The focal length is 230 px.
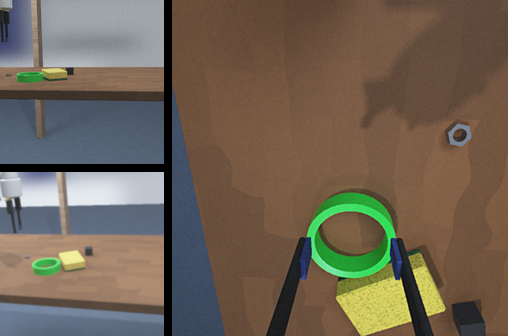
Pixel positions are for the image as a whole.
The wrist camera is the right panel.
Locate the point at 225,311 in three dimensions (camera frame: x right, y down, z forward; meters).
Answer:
(-0.152, 0.192, 0.324)

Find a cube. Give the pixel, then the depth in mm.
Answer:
[468, 319], 269 mm

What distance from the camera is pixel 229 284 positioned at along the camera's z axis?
0.306 m

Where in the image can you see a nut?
(461, 138)

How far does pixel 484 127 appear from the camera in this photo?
0.214m

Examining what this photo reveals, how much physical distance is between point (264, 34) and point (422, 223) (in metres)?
0.239

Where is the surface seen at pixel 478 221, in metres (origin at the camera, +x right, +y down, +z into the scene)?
(0.153, 0.059, 0.249)

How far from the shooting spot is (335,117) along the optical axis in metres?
0.223

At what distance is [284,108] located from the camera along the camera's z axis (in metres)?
0.224

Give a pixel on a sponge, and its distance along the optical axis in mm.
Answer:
[386,297], 255 mm

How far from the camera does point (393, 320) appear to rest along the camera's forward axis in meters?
0.266

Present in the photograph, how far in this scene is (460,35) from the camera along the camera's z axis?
0.191m

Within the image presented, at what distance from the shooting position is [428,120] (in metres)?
0.217

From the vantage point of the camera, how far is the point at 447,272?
27.5 cm
